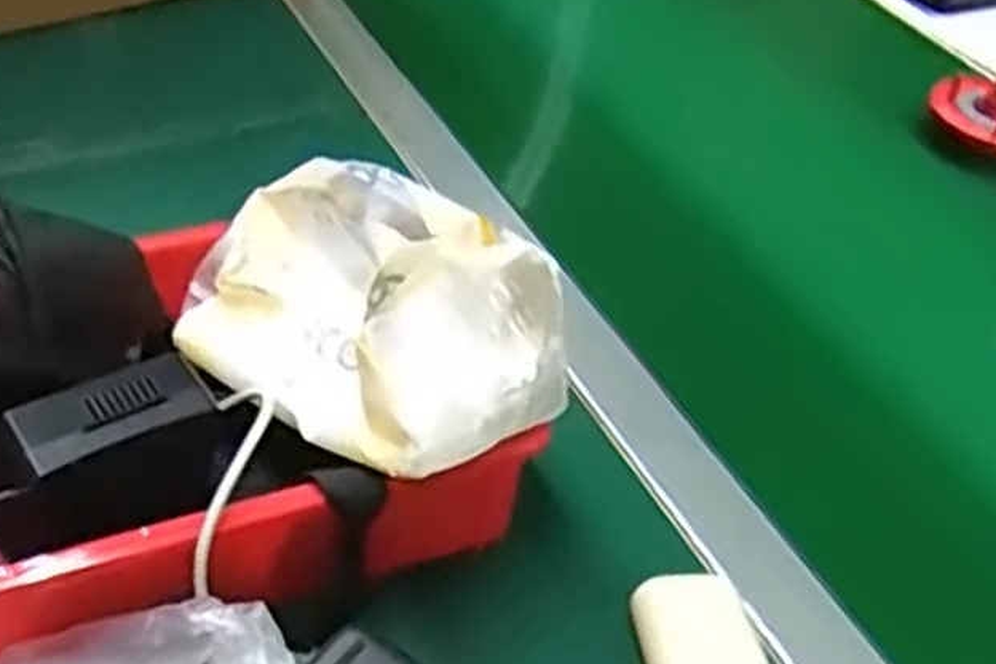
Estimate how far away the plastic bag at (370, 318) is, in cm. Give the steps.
Endpoints: (221, 236), (563, 412)
Real size: about 15.4 cm
Size in pixels = sqrt((563 - 221)^2 + (412 - 236)^2) = 385 px
Focal length: about 1190 px
Distance = focal length * real size / size in pixels = 1190 * 15.4 / 385 = 47.6 cm
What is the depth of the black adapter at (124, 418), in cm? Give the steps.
Endpoints: (20, 445), (200, 376)
Real size: about 7.0 cm
Size in pixels = sqrt((200 - 20)^2 + (445 - 376)^2) = 193 px
Distance = focal length * real size / size in pixels = 1190 * 7.0 / 193 = 43.2 cm
